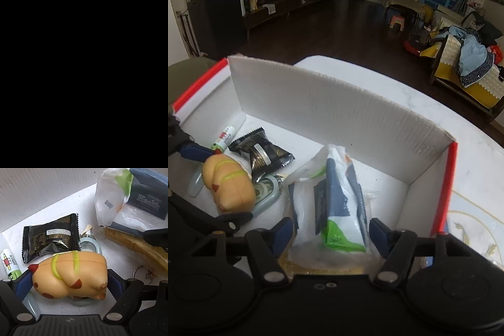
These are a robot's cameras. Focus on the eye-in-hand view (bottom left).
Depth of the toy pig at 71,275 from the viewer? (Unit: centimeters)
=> 12.3 centimeters, roughly.
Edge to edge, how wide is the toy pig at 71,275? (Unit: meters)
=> My estimate is 0.042 meters.
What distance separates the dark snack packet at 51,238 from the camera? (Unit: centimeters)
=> Its depth is about 17.6 centimeters.
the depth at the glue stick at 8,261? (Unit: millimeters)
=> 190 millimeters from the camera.
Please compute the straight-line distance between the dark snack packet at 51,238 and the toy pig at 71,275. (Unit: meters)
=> Roughly 0.064 meters.
